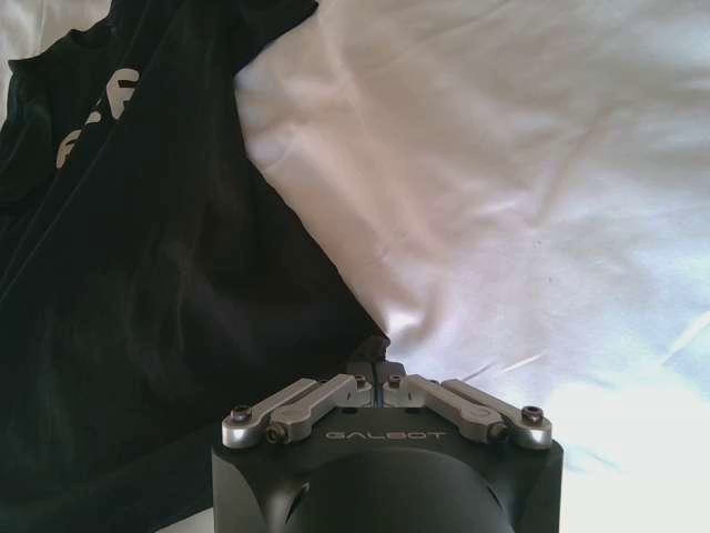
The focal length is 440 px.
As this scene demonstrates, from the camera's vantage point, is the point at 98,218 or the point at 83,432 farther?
the point at 98,218

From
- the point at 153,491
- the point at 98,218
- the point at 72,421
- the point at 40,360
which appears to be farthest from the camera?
the point at 98,218

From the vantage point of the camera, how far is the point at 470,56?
0.941 feet

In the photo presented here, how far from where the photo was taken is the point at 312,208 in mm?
303

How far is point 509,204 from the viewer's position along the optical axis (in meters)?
0.243

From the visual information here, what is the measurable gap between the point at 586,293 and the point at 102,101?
49.2cm

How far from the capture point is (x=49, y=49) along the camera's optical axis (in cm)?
57.3

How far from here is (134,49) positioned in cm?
48.4

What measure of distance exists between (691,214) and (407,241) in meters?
0.143

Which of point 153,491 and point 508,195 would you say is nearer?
point 508,195

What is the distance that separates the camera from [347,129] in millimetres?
308

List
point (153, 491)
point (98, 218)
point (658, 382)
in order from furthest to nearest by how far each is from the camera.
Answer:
point (98, 218) > point (153, 491) > point (658, 382)

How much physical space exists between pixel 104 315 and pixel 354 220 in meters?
0.217

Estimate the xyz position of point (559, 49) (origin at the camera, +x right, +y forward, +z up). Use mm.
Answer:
(128, 265, 135)

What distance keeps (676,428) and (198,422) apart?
0.852ft

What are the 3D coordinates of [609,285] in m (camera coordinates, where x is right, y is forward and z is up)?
(0.129, 0.215, -0.008)

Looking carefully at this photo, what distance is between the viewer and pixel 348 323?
26.2 centimetres

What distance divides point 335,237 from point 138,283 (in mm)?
168

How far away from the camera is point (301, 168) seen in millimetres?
320

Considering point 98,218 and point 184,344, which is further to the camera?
point 98,218

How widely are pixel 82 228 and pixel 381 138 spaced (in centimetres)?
28.9

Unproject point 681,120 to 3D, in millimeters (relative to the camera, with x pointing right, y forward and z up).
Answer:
(173, 225, 78)

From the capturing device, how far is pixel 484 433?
0.119 meters
